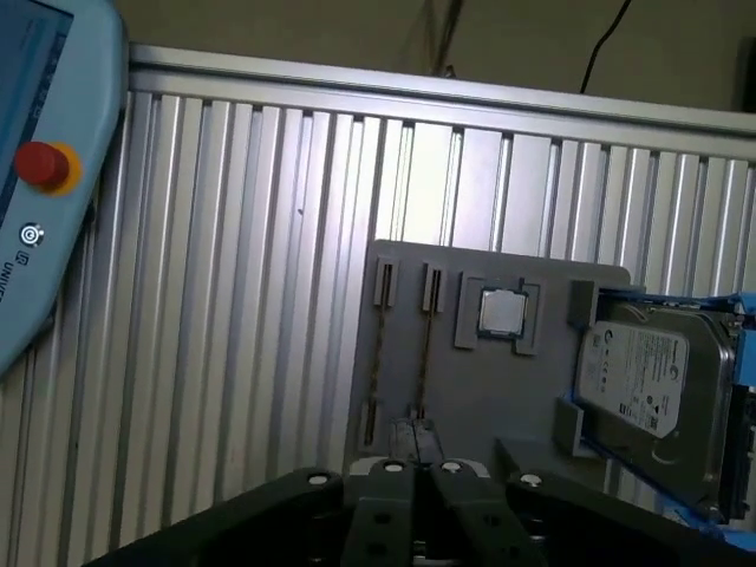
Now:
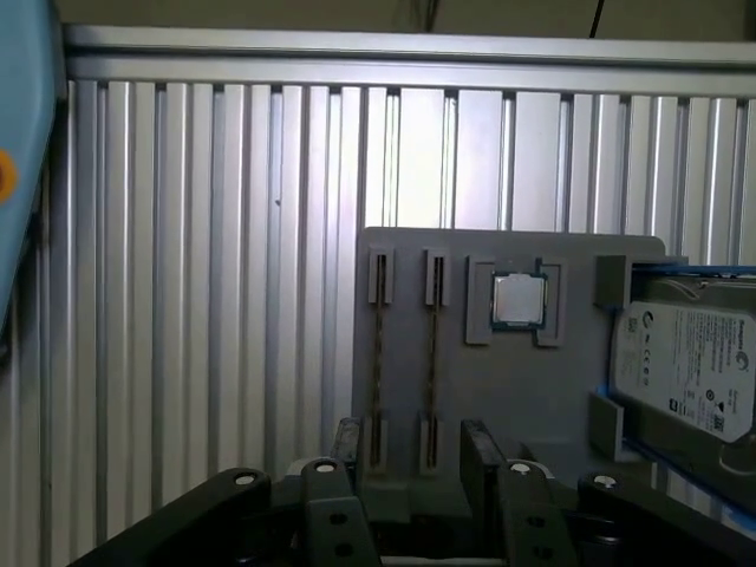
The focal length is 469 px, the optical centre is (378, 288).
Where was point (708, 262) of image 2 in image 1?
[667, 293]
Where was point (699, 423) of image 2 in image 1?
[640, 423]
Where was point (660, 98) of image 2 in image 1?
[635, 150]
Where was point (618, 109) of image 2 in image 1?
[599, 155]
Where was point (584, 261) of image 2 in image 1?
[560, 283]
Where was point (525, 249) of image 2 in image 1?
[511, 269]
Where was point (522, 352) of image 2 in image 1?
[502, 358]
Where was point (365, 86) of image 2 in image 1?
[385, 118]
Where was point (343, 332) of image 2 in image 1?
[348, 329]
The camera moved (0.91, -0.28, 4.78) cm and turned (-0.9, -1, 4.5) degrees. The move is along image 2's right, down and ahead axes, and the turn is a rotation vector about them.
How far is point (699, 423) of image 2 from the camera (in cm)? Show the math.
In image 1: (640, 423)
Lens distortion: small
Corrected for the turn = (640, 423) rotated by (0.9, 1, -4.5) degrees = (659, 395)
Parallax in x = 659 − 699 = -40 px
Pixels from centre = 659 − 378 = 281 px
Depth = (focal length × move right − pixels from centre × move ahead) / parallax = (469 × 0.91 − 281 × 4.78) / (-40) = (426.79 − 1343.18) / (-40) = -916.39 / (-40) = 22.9 cm
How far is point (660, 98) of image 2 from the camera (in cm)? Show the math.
In image 1: (635, 150)
Lens distortion: small
Corrected for the turn = (635, 150) rotated by (0.9, 1, -4.5) degrees = (635, 120)
Parallax in x = 635 − 660 = -25 px
Pixels from centre = 635 − 378 = 257 px
Depth = (focal length × move right − pixels from centre × move ahead) / parallax = (469 × 0.91 − 257 × 4.78) / (-25) = (426.79 − 1228.46) / (-25) = -801.67 / (-25) = 32.1 cm
